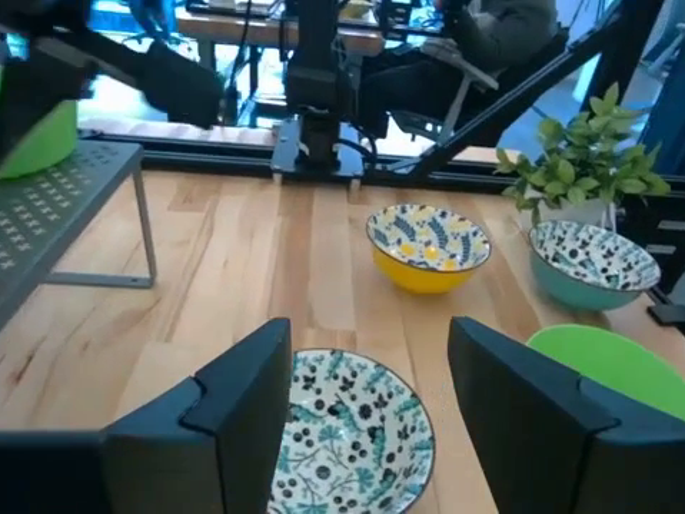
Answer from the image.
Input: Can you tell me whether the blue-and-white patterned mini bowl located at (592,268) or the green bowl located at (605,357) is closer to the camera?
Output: the green bowl
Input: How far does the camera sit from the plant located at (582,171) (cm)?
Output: 48.7 centimetres
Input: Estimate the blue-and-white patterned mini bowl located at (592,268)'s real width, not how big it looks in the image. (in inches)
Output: 4.5 inches
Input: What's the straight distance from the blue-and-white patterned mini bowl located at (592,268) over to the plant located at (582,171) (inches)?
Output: 4.1 inches
